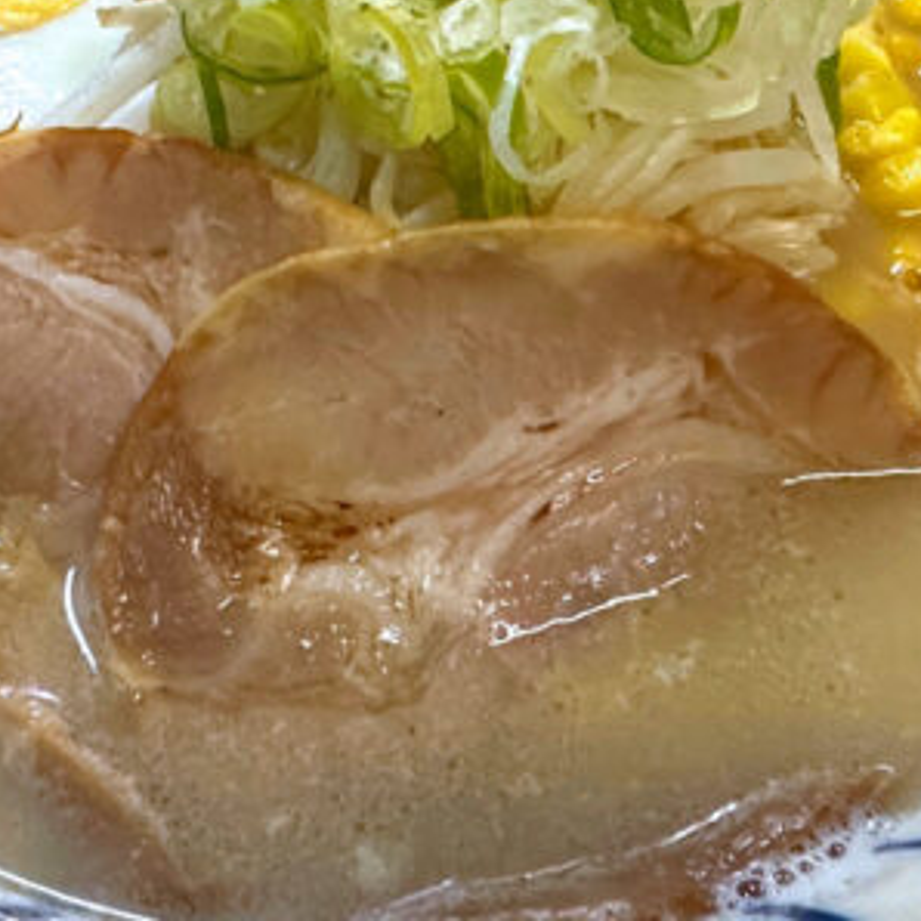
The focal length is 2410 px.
The camera is separated from the chashu pork slice at 465,449 by 235 millimetres.
The image puts the surface at 480,60 at a depth of 235 millimetres.
The distance from the camera to the surface at 576,548 is 239 millimetres.
From the lens, the surface at 866,672 is about 236 millimetres away.
